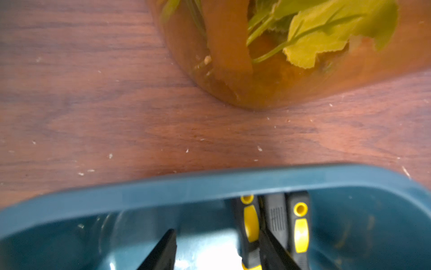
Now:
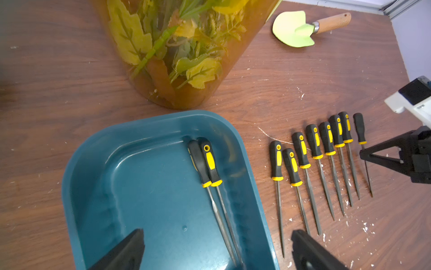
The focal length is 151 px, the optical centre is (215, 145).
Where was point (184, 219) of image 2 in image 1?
out of view
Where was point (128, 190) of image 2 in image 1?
[133, 251]
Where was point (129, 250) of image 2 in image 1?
on the gripper
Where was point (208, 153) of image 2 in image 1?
[300, 220]
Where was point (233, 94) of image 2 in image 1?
[370, 86]
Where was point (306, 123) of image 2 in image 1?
out of view
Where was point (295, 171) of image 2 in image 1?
out of view
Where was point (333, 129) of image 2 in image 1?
out of view
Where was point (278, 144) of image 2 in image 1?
out of view
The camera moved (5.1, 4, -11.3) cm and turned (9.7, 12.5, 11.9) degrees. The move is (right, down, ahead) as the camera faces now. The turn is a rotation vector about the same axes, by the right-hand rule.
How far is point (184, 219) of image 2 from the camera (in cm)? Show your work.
In image 1: out of view, so can't triangulate
Depth ≈ 20.1 cm
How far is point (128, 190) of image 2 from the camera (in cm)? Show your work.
In image 1: (133, 251)
Lens distortion: small, but non-square pixels can throw off triangulation
Depth ≈ 18.6 cm
